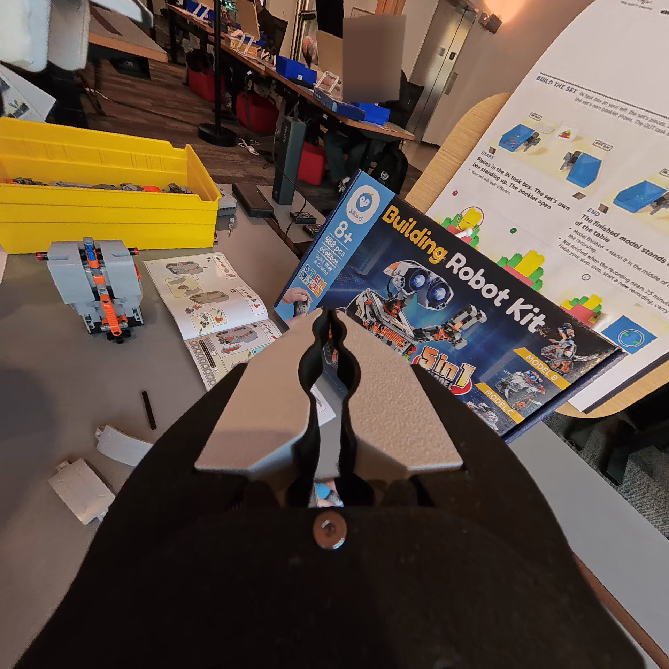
Operator: How far is point (65,193) from the booklet at pixel (217,297)? Answer in cm.
Robot: 21 centimetres
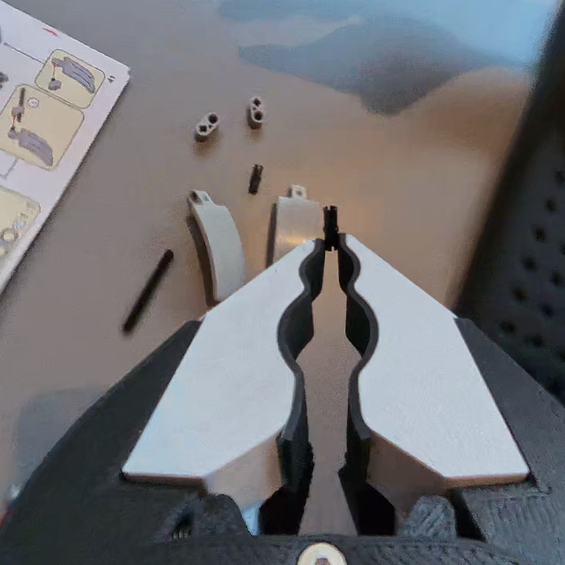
Operator: How far is point (180,142) from point (86,34)? Answer in cm.
Robot: 7 centimetres
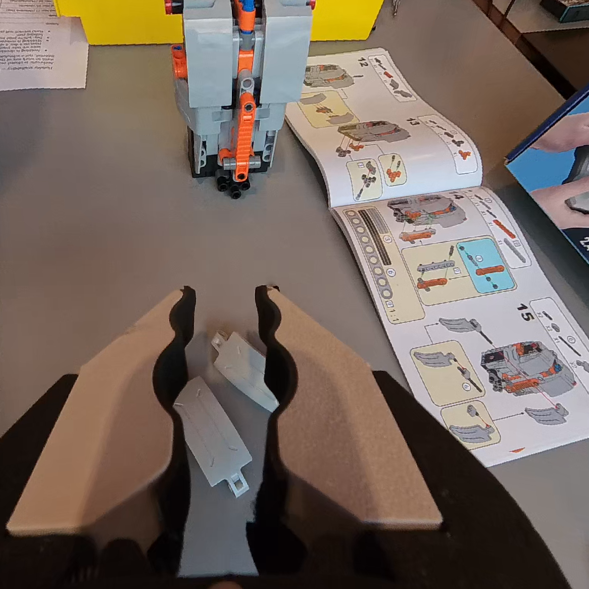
Operator: How far is the open illustrated instruction booklet at pixel (445,262) from point (148,392)? Answer in cm.
Robot: 25 centimetres
